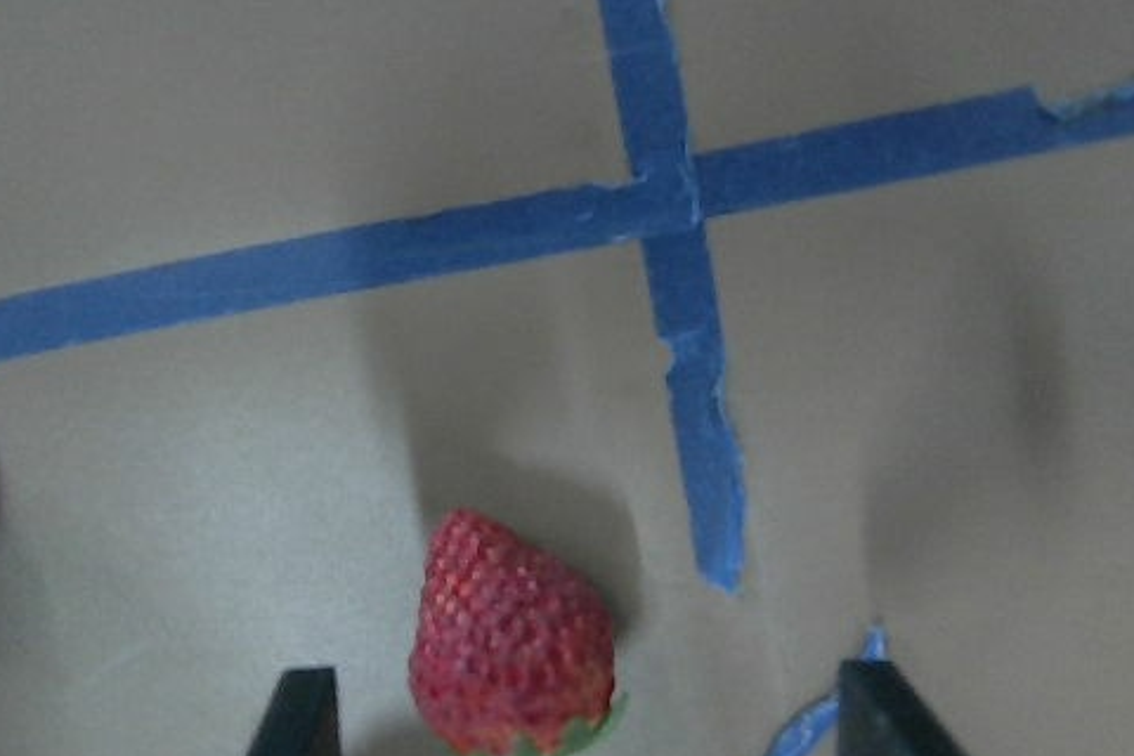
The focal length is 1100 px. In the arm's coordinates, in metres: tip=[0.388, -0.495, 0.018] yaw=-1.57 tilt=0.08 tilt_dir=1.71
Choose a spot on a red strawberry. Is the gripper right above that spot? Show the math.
Red strawberry: at (511, 662)
Going straight down, the gripper lands at: (585, 712)
Error right in the picture ≈ -0.010 m
Error up in the picture ≈ 0.011 m
Picture right, in the arm's axes = (cos(yaw), sin(yaw)) = (cos(-1.57), sin(-1.57)) = (0.001, -1.000)
Picture up, in the arm's axes = (-sin(yaw), cos(yaw)) = (1.000, 0.001)
Move = error right × picture right + error up × picture up = -0.010 × (0.001, -1.000) + 0.011 × (1.000, 0.001) = (0.011, 0.010) m
New position = tip + move = (0.388, -0.495) + (0.011, 0.010) = (0.399, -0.485) m
Distance to move = √(0.011² + 0.010²) = 0.015 m
Lined up (within 0.02 m)? 0.015 < 0.02, so yes
